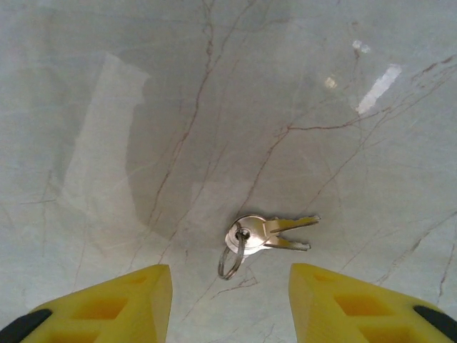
required vertical fingertip shift to the key at (253, 234), wrist frame = 1.1 centimeters up
the key at (253, 234) lateral displacement from the jaws = 0.8 centimeters right
